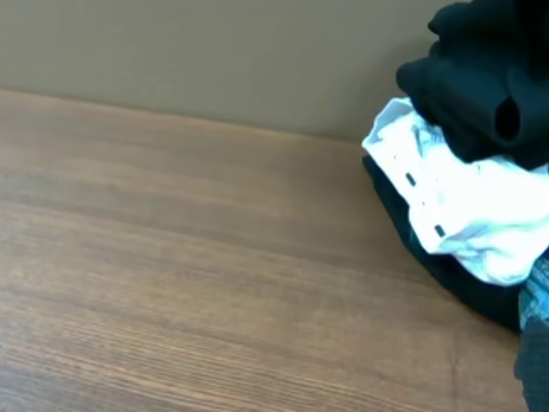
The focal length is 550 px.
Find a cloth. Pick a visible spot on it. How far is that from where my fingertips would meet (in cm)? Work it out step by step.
Where the fingertips would meet: at (268, 341), depth ≈ 9.5 cm
Cloth: at (485, 204), depth ≈ 35.9 cm
Ahead = object depth − fingertip depth = 35.9 − 9.5 = 26.4 cm
Right of the fingertips ≈ 14.3 cm
Down from the fingertips ≈ 0.7 cm
Distance = √(ahead² + right² + down²) = √(26.4² + 14.3² + 0.7²) = 30.0 cm
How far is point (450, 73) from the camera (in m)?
0.42
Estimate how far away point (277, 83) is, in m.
0.62
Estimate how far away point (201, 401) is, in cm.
30.2
